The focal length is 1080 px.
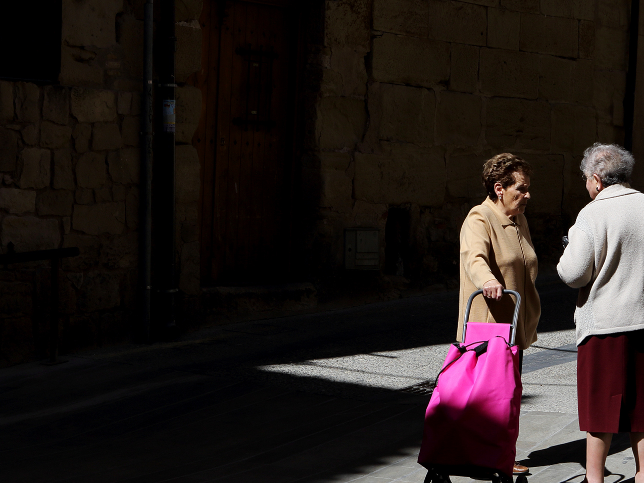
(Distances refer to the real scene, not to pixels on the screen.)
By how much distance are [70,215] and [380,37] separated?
3328 mm

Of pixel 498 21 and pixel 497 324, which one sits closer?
pixel 497 324

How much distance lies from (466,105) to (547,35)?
1314 mm

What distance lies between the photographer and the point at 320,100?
9.11m

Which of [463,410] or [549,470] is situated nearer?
[463,410]

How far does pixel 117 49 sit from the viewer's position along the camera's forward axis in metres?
7.81

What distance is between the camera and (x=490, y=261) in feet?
15.1

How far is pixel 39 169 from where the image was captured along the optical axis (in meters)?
7.40

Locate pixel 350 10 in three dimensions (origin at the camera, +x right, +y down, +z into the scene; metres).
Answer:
(0.25, -1.97, 9.24)

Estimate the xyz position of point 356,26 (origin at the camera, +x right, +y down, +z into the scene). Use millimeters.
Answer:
(301, -1844, 9291)

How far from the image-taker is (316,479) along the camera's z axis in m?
4.60

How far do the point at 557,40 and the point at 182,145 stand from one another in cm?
444

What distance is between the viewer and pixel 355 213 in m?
9.39

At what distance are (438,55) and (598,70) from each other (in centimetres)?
224

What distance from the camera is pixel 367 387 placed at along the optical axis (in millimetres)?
6361

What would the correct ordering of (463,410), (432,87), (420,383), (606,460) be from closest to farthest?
(463,410) → (606,460) → (420,383) → (432,87)

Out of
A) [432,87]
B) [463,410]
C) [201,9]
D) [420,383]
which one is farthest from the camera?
[432,87]

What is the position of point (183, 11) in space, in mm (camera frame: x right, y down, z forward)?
(-1029, -1717, 8160)

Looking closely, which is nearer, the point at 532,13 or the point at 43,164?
the point at 43,164

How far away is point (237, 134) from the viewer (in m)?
8.91

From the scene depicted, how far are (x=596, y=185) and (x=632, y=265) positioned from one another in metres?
0.38

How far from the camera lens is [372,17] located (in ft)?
30.8

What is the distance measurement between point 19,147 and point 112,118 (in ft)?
2.47
